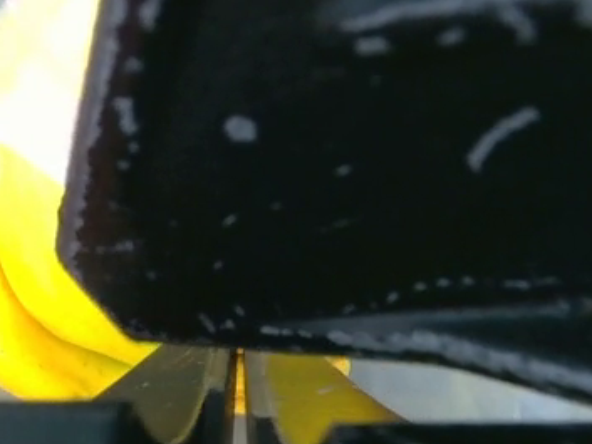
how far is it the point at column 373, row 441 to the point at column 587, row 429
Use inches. approx. 0.4 in
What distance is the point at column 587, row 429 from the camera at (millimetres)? approx. 35 mm
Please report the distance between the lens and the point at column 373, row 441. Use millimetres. approx. 34 mm
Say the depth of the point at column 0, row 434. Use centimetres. approx. 3.2 cm
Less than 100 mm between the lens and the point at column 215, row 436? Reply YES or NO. YES
